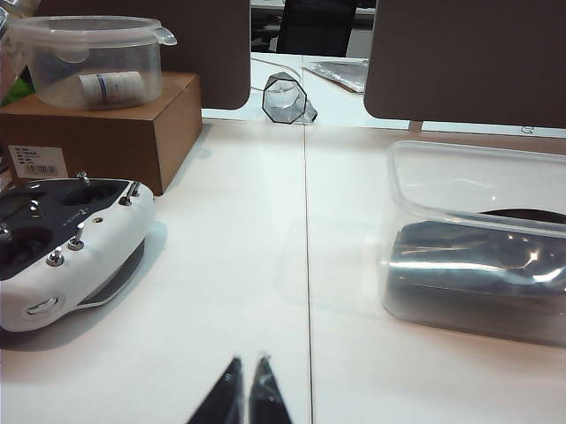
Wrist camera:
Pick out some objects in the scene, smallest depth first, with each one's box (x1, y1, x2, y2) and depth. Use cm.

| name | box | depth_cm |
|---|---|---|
| white remote controller | [0, 172, 154, 332] | 28.6 |
| clear plastic container | [380, 141, 566, 345] | 29.0 |
| round clear plastic tub | [9, 16, 177, 110] | 40.4 |
| brown cardboard box | [0, 72, 203, 195] | 42.4 |
| white bottle | [38, 72, 146, 110] | 43.1 |
| clear plastic bag | [303, 59, 368, 93] | 103.8 |
| black office chair | [277, 0, 356, 57] | 188.3 |

